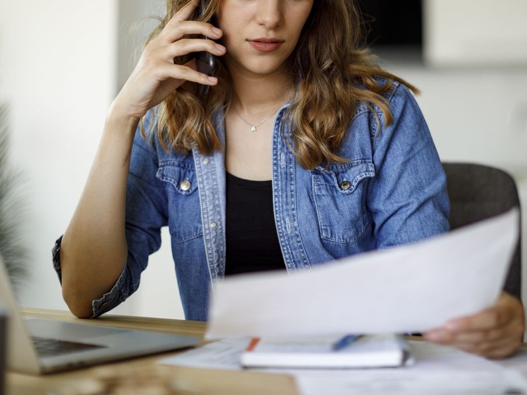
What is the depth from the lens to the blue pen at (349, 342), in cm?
80.0
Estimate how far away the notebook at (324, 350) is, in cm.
76.1
